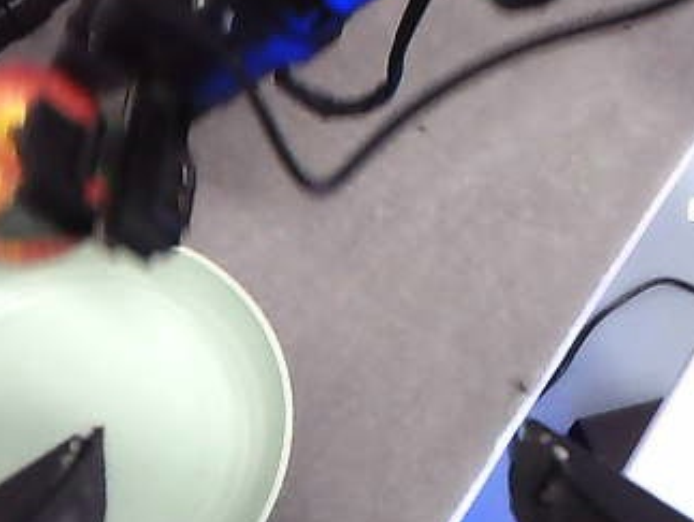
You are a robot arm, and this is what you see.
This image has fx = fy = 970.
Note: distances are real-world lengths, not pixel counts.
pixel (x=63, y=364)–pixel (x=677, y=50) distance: 16.0 inches
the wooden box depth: not visible
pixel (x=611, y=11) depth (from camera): 24.3 inches
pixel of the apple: (x=11, y=162)
